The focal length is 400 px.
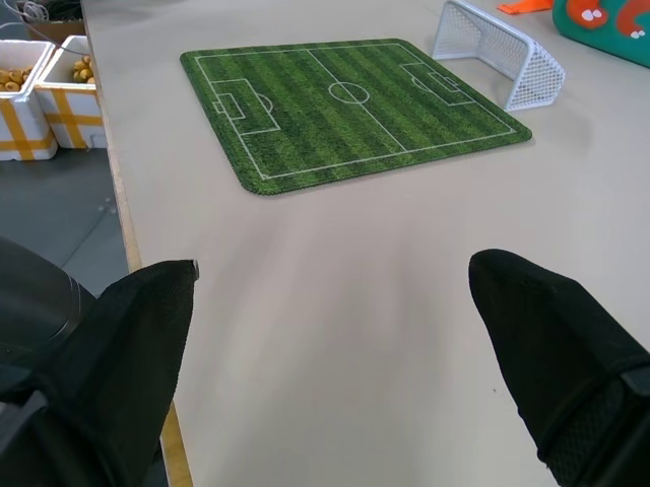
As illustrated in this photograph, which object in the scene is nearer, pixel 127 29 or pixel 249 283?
pixel 249 283

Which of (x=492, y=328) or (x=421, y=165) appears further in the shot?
(x=421, y=165)

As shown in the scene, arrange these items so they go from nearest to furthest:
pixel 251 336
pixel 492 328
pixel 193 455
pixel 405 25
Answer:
pixel 492 328 < pixel 193 455 < pixel 251 336 < pixel 405 25

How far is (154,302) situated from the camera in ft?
0.254

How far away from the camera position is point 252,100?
0.285 metres

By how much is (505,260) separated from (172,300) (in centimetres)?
7.5

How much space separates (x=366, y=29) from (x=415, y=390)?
380mm

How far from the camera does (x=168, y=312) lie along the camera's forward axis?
0.084 m

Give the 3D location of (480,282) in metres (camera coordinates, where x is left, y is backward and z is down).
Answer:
(-0.039, -0.098, 0.010)

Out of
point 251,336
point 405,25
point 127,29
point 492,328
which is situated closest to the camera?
point 492,328

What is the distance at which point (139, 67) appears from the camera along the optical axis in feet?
1.004

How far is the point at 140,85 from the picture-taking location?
287 millimetres

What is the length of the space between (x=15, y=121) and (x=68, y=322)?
102.3cm

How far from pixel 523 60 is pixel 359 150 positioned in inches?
5.92

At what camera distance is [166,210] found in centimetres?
20.4

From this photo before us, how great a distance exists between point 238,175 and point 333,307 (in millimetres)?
100

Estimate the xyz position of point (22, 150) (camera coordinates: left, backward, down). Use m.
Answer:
(0.871, -1.162, -0.272)

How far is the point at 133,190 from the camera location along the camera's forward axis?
21.2 cm

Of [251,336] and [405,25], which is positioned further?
[405,25]

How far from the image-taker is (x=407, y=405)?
0.485ft

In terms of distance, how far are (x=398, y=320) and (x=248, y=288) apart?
0.067 meters

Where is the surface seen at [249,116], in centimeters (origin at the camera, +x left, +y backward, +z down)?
(4.8, -27.1, -8.6)

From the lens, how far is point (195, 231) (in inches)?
7.71
